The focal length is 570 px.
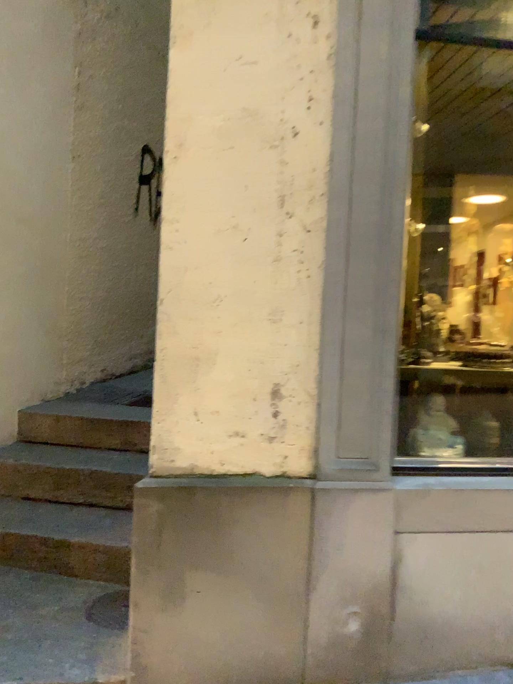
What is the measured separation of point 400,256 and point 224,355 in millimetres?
626

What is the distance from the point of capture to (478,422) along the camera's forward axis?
216 centimetres

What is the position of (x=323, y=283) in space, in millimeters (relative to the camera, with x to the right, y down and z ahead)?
(210, -159, 1762)

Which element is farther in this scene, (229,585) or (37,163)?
(37,163)

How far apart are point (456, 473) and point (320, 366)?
0.59m

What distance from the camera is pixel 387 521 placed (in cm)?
177

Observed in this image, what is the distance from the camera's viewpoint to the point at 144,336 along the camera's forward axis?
4.44 m

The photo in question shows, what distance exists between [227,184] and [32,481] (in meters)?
1.88

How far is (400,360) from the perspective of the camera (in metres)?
1.78

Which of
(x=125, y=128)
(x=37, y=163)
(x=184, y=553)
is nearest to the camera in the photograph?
(x=184, y=553)

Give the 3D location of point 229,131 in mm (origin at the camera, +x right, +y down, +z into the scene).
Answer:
(-78, -619, 1727)

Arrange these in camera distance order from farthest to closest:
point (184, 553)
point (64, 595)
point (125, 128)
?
point (125, 128) > point (64, 595) > point (184, 553)

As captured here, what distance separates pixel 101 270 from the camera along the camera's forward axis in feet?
12.3

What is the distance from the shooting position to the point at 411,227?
1.79m

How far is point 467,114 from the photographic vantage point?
404 centimetres

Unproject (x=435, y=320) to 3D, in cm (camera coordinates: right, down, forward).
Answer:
(69, -5, 219)

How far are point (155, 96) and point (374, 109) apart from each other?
3086 millimetres

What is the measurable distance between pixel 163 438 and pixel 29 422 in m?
1.71

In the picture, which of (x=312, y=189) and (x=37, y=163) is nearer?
(x=312, y=189)

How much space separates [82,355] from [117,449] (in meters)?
0.89

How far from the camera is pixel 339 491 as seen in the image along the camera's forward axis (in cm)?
176

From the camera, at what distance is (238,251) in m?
1.74

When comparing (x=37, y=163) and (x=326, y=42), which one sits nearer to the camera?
(x=326, y=42)
